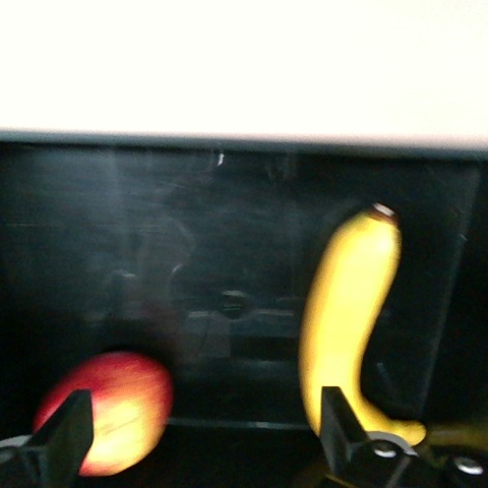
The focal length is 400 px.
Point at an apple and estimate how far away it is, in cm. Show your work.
Position in the image: (130, 385)
Edge pixels: (70, 372), (152, 448)
Apparent span = sqrt((152 - 70)^2 + (448 - 372)^2) = 112 px
Real span: about 7.5 cm
Depth = focal length * real span / apparent span = 400 * 7.5 / 112 = 26.8 cm
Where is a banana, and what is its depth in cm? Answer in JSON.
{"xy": [356, 271], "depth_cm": 23.7}
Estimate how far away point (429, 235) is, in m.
0.260
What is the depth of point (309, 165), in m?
0.248
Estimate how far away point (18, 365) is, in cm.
27.6
